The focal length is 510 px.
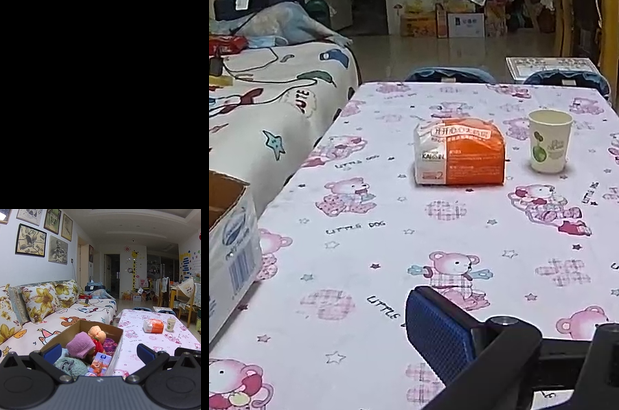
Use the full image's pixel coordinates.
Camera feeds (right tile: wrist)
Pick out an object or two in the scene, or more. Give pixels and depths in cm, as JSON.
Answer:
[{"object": "orange-and-white tissue pack", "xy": [459, 151], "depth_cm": 56.6}, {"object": "paper cup", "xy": [550, 140], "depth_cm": 59.3}, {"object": "table", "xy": [544, 258], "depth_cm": 45.9}]

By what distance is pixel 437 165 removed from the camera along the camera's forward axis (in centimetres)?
56.7

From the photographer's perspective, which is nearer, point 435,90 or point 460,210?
point 460,210

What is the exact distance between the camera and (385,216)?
0.536 meters

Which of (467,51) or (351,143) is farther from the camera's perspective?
(467,51)

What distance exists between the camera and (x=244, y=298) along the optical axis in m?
0.405

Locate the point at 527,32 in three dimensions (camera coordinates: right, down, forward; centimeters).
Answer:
(93.9, -129.8, 378.4)

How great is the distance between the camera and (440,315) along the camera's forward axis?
11.2cm

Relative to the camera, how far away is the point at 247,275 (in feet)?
1.280

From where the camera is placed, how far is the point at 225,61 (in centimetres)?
163.6

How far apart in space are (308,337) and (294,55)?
1.465 m

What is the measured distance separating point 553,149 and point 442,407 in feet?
1.839

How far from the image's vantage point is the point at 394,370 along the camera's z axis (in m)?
0.340

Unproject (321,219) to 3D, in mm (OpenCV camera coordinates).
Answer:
(-97, 15, 532)

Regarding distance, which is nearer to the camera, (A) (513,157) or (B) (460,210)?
(B) (460,210)

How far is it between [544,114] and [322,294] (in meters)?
0.367

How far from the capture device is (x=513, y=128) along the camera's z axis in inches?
30.14

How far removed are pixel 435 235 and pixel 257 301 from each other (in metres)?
0.183
